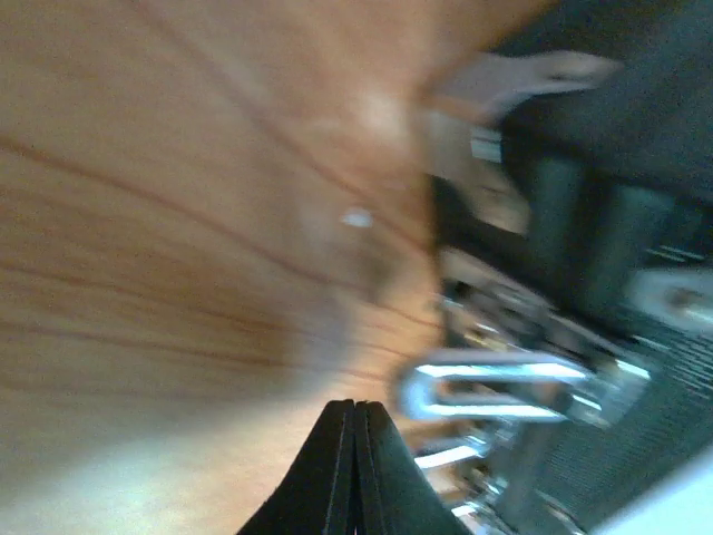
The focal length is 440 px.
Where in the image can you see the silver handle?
(501, 385)

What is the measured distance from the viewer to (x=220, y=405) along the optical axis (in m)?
0.08

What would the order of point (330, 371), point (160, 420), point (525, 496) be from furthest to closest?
point (525, 496)
point (330, 371)
point (160, 420)

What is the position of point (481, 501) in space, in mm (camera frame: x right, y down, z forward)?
(64, 113, 212)

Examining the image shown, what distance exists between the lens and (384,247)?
0.297 feet

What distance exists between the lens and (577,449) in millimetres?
110

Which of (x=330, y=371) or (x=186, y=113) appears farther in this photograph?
(x=330, y=371)

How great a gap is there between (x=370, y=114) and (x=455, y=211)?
28 mm

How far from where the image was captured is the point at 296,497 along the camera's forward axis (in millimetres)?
55

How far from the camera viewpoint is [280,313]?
78mm

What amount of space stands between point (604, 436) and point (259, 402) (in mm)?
76

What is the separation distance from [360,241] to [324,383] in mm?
38

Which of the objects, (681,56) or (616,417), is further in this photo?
(616,417)

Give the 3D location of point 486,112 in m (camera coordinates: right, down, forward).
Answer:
(0.021, -0.025, 0.068)

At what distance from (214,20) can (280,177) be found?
22mm

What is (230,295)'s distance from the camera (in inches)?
2.68

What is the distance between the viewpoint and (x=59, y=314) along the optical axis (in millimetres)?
51

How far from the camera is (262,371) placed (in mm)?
84
